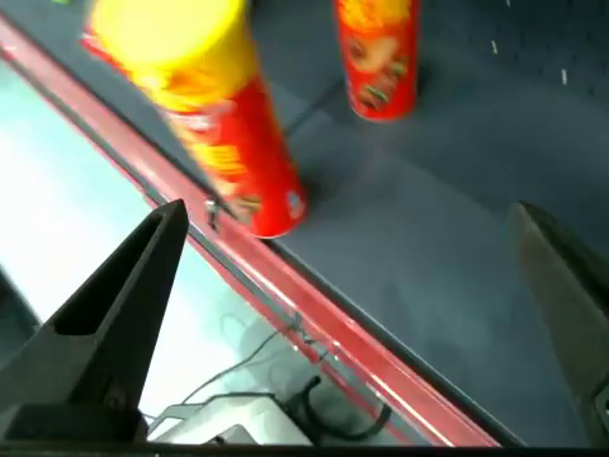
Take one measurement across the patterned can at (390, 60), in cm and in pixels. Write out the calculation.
Actual size ~ 6.3 cm
Endpoints: (343, 60), (416, 60)
Size in the image = 416 - 343 = 73 px
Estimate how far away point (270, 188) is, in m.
0.307
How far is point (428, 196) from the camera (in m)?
0.363
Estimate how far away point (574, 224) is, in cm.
33.3
